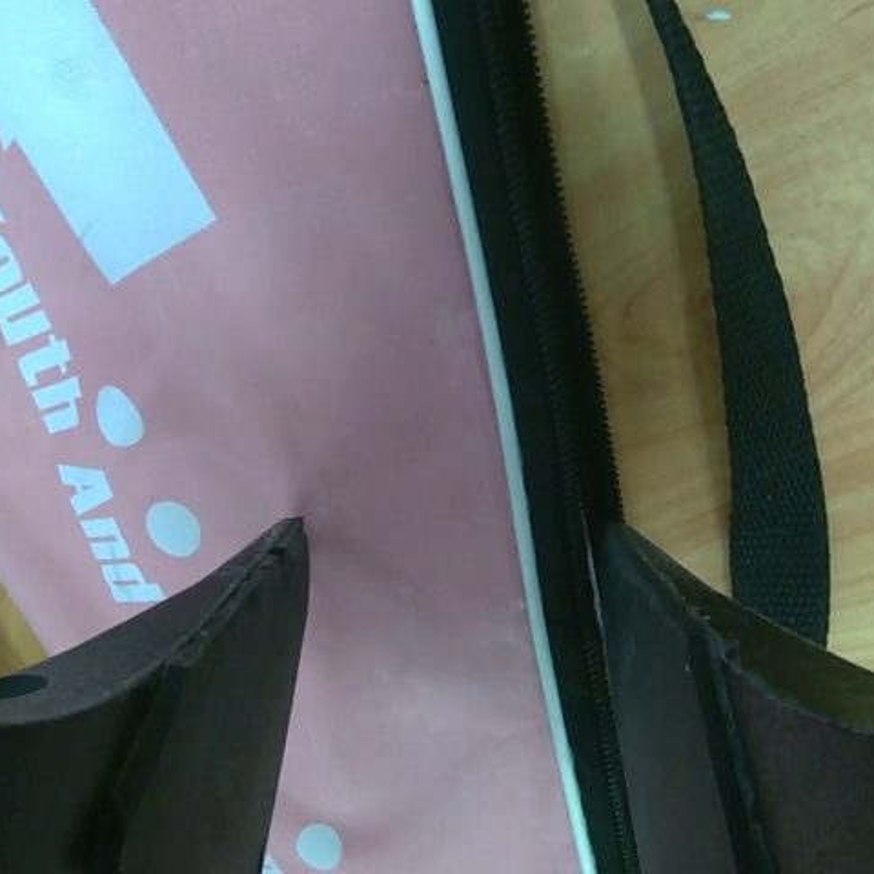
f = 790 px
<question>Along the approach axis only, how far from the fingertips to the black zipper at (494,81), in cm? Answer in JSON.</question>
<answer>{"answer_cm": 4.1}</answer>
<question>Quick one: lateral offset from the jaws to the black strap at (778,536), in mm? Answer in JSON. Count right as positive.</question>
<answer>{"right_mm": 63}</answer>
